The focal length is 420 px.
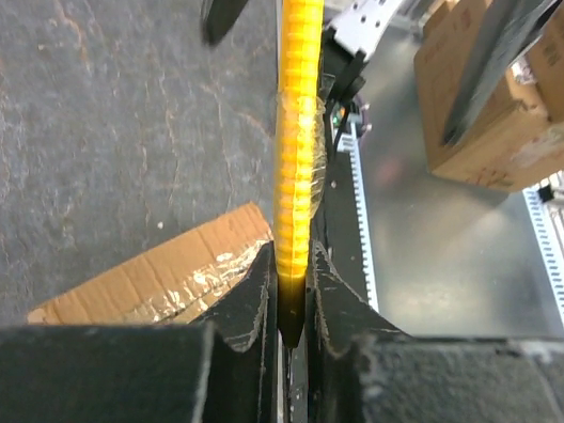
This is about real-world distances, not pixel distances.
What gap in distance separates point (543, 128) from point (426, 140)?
18.9 centimetres

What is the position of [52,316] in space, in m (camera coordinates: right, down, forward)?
(-0.166, 0.076, 0.310)

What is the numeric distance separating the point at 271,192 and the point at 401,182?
21.8 centimetres

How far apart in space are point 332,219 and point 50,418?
22.14 inches

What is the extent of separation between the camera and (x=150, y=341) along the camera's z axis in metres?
0.034

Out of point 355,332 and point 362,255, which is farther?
point 362,255

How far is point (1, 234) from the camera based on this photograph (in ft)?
1.464

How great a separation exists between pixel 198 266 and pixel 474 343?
13.46 inches

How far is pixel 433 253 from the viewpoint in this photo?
620 mm

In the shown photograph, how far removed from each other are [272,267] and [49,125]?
495 millimetres

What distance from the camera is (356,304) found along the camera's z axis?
0.294ft

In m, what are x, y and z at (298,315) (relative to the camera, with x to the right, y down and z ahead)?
(0.005, 0.028, 0.114)

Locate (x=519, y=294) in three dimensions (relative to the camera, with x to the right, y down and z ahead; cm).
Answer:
(37.3, 13.0, 64.3)

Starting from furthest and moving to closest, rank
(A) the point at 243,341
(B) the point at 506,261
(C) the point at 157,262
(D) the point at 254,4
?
(D) the point at 254,4 → (B) the point at 506,261 → (C) the point at 157,262 → (A) the point at 243,341

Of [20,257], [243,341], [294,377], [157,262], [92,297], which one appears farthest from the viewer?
[294,377]

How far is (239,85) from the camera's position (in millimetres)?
629

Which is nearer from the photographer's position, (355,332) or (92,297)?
(355,332)

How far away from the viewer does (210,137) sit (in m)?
0.577

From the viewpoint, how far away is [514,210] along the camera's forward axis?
0.715 m

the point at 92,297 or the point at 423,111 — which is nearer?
the point at 92,297

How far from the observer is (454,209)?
2.195 ft

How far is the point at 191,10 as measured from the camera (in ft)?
2.156

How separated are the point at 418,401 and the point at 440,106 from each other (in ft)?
2.346
